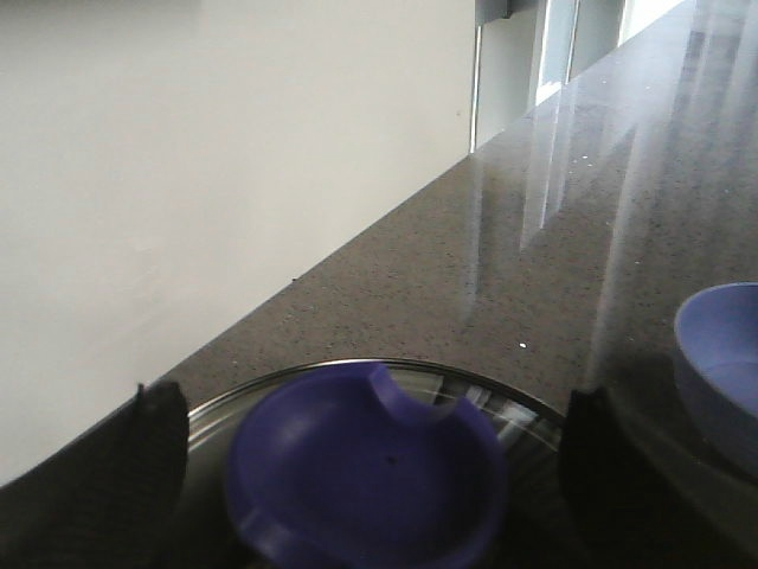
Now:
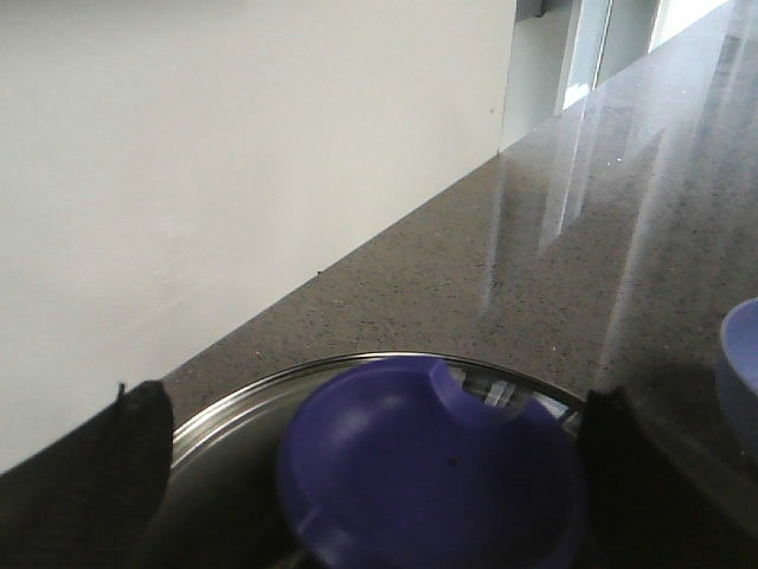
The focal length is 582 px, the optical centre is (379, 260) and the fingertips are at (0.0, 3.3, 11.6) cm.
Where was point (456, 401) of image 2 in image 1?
[396, 402]
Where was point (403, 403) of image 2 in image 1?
[346, 407]
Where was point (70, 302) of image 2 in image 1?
[47, 320]
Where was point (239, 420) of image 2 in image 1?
[208, 431]
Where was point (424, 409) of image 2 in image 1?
[366, 412]
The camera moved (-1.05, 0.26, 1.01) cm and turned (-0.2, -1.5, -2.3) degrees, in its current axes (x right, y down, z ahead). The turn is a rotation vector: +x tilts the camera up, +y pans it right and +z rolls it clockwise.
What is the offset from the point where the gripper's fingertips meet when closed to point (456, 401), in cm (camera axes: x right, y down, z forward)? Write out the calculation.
In image 1: (396, 402)
Lens distortion: small
Without the rotation = (396, 402) rotated by (0.2, 1.5, 2.3) degrees = (406, 401)
Disparity in x = 406 - 456 = -50 px
Pixels from centre = 406 - 379 = 27 px
Depth = (focal length * move right - pixels from centre * move ahead) / disparity = (582 * (-1.05) - 27 * 1.01) / (-50) = (-611.1 - 27.27) / (-50) = -638.37 / (-50) = 12.8 cm
Right of the camera = (x - centre x) * depth / focal length = (456 - 379) * 12.8 / 582 = 1.7 cm
Down from the camera = (y - centre y) * depth / focal length = (401 - 260) * 12.8 / 582 = 3.1 cm
From the fingertips = (right, down, depth) - fingertips = (1.7, 3.1, 12.8) - (0.0, 3.3, 11.6) = (1.7, -0.2, 1.2) cm
Between the fingers? maybe
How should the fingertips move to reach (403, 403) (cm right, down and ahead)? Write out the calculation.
In image 1: (346, 407)
Lens distortion: small
Without the rotation = (346, 407) rotated by (0.2, 1.5, 2.3) degrees = (355, 404)
Disparity in x = 355 - 403 = -48 px
Pixels from centre = 355 - 379 = -24 px
Depth = (focal length * move right - pixels from centre * move ahead) / disparity = (582 * (-1.05) - (-24) * 1.01) / (-48) = (-611.1 - (-24.24)) / (-48) = -586.86 / (-48) = 12.2 cm
Right of the camera = (x - centre x) * depth / focal length = (403 - 379) * 12.2 / 582 = 0.5 cm
Down from the camera = (y - centre y) * depth / focal length = (403 - 260) * 12.2 / 582 = 3.0 cm
From the fingertips = (right, down, depth) - fingertips = (0.5, 3.0, 12.2) - (0.0, 3.3, 11.6) = (0.5, -0.3, 0.6) cm
Between the fingers? maybe
